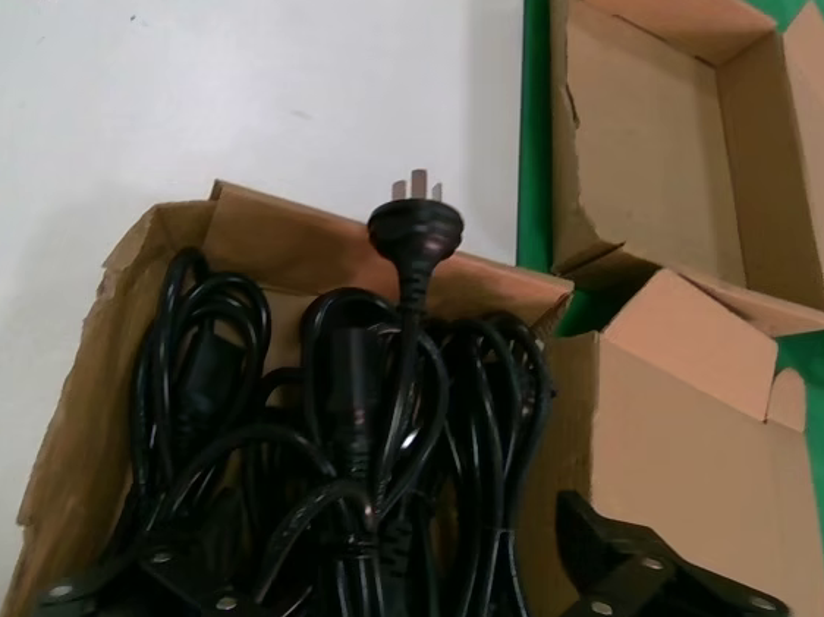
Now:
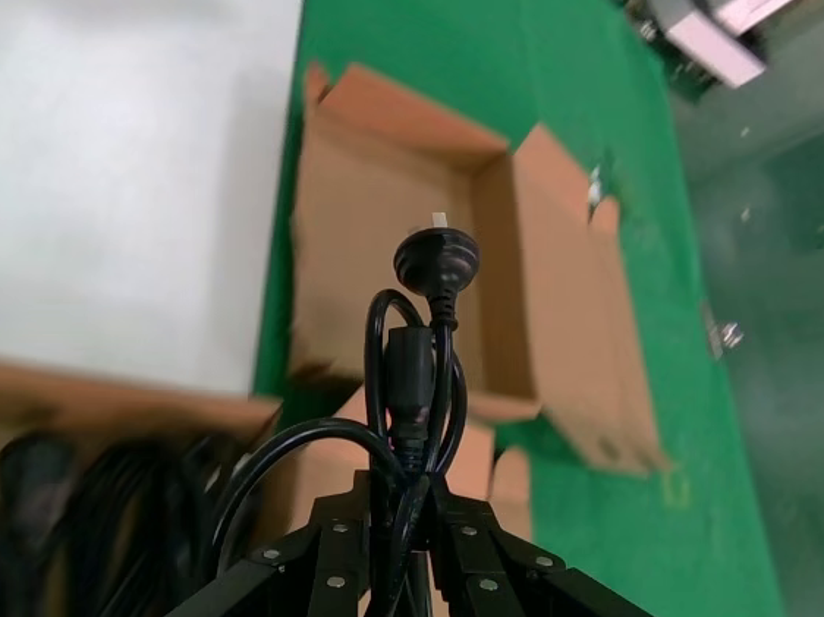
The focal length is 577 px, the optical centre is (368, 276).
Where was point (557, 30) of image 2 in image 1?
out of view
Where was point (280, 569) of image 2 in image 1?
on the gripper
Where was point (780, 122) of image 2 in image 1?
out of view
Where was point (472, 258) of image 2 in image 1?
moved
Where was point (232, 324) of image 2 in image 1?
[491, 210]
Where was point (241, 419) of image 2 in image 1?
[531, 301]
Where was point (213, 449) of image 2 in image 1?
[509, 328]
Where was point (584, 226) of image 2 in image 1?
out of view
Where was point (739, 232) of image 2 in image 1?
out of view
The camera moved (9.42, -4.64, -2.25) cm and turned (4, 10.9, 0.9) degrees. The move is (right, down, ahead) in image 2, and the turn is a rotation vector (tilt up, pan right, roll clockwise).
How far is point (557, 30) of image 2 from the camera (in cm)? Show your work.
Same point in image 1: out of view, so can't triangulate
Estimated depth ≈ 77.9 cm
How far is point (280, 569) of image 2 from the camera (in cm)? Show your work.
Same point in image 1: it moves with the camera, so can't triangulate
Estimated depth ≈ 10.3 cm
